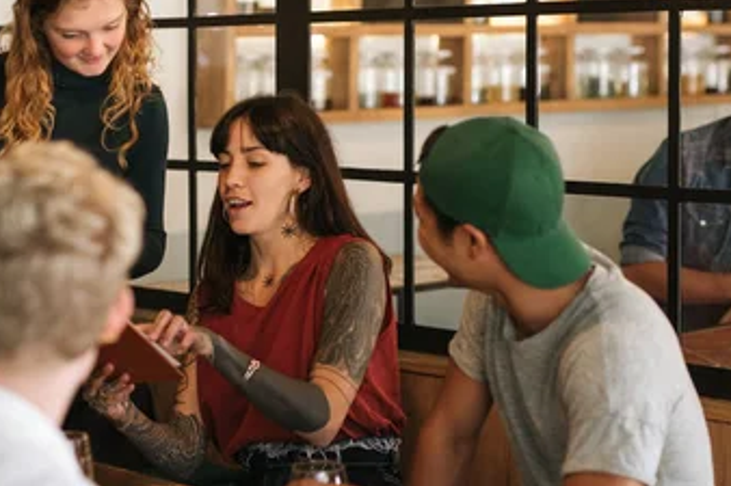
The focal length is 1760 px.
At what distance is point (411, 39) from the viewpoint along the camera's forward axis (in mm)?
3825

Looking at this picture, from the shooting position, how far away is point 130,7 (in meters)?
3.45

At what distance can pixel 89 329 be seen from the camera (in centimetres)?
147

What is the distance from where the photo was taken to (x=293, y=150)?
3260mm

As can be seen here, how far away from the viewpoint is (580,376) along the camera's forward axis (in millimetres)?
2276

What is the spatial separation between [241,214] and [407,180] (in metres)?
0.66

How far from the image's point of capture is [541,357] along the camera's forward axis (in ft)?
8.07

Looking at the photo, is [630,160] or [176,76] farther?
[176,76]

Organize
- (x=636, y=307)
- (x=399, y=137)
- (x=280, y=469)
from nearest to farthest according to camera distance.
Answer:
(x=636, y=307) → (x=280, y=469) → (x=399, y=137)

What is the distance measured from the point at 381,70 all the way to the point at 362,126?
17cm

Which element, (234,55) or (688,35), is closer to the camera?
(688,35)

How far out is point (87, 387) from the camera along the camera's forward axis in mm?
3019

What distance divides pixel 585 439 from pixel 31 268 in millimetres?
994

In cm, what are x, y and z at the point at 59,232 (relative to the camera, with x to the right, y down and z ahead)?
(-25, -1, 145)

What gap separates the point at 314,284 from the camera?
325 cm

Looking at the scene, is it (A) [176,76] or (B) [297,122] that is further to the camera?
(A) [176,76]

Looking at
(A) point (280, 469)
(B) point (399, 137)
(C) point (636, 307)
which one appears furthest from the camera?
(B) point (399, 137)

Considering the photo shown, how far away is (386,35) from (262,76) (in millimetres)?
464

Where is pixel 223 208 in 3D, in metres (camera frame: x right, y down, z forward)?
(-0.27, -0.07, 3.33)

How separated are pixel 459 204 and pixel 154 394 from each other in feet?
6.10

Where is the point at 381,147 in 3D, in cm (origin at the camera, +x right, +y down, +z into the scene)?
(4, -21, 395)

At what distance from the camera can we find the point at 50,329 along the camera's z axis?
145cm

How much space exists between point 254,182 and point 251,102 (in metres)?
0.17
